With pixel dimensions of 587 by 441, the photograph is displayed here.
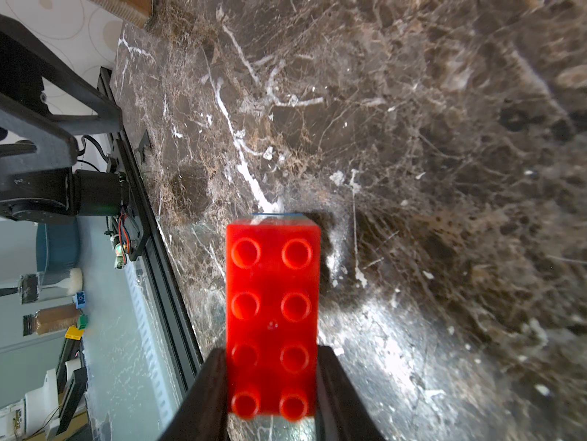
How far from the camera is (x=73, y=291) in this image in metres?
0.57

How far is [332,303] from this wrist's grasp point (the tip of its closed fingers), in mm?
70

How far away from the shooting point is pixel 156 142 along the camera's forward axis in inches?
12.52

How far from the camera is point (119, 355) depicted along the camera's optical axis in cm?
40.2

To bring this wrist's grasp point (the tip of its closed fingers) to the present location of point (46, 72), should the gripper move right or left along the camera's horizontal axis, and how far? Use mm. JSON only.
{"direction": "left", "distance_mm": 146}

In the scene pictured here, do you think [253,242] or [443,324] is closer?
[253,242]

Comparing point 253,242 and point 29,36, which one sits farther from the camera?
point 29,36

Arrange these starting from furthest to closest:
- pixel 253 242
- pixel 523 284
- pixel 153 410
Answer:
pixel 153 410
pixel 523 284
pixel 253 242

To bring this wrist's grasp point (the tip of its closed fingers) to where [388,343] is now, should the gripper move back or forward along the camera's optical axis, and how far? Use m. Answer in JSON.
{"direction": "forward", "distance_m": 0.042}

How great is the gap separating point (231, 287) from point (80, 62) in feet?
2.11

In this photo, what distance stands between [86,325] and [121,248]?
382mm

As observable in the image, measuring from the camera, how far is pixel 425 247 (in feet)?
0.42

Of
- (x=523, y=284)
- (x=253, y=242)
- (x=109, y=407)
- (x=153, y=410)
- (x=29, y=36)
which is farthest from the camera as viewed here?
(x=109, y=407)

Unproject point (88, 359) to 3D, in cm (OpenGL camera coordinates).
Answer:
(-48.1, -30.4, -53.7)

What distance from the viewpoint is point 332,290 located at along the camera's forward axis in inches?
6.21

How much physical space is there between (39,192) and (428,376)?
1.336ft

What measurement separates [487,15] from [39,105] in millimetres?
261

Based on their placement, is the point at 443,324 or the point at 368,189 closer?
the point at 443,324

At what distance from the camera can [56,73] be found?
140mm

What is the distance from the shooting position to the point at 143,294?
1.065 ft

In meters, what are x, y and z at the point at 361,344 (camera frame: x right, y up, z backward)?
(0.038, -0.066, -0.146)

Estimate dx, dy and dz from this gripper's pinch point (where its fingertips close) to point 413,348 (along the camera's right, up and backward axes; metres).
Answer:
(0.068, -0.009, -0.035)

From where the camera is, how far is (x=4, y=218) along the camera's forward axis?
26.9cm

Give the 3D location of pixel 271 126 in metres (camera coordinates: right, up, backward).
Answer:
(-0.018, 0.068, -0.189)

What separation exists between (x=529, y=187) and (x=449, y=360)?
0.252 feet

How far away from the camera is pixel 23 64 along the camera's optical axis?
0.449 ft

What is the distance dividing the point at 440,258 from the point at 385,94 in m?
0.08
